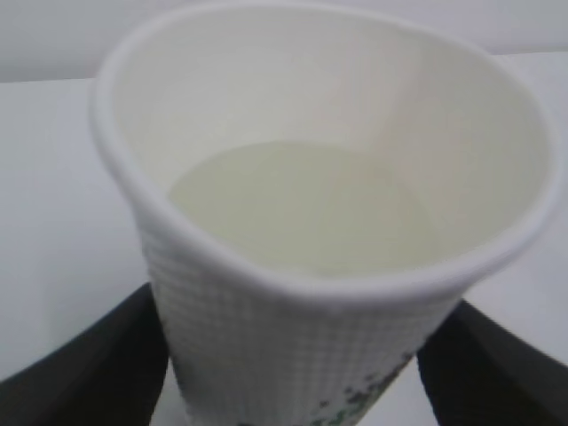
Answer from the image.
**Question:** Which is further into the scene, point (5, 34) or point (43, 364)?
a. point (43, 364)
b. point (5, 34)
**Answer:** b

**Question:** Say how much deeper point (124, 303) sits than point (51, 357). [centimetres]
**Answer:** 2.1 cm

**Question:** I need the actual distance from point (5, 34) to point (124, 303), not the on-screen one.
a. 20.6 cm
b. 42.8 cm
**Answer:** a

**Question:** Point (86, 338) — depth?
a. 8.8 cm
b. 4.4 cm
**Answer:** a

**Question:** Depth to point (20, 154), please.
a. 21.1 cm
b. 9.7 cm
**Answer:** a

